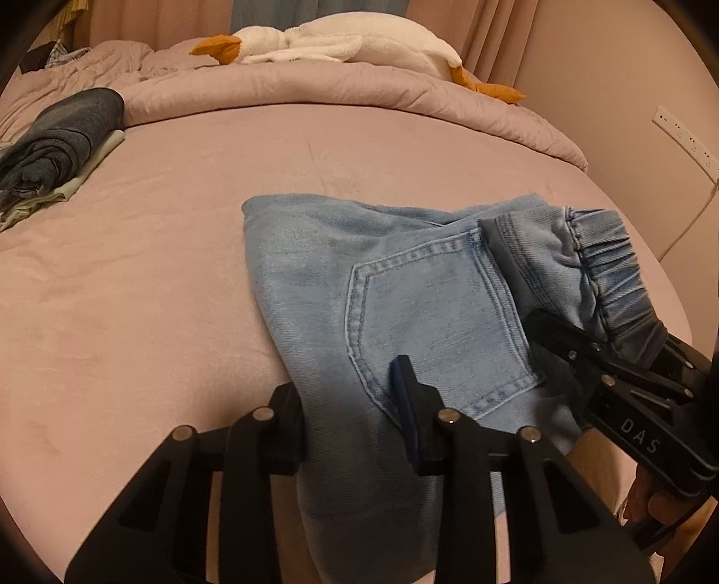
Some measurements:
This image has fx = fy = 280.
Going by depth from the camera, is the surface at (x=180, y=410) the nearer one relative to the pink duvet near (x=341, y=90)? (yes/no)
yes
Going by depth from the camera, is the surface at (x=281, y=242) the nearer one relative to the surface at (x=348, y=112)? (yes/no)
yes
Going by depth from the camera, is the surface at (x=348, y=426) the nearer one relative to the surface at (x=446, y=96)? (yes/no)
yes
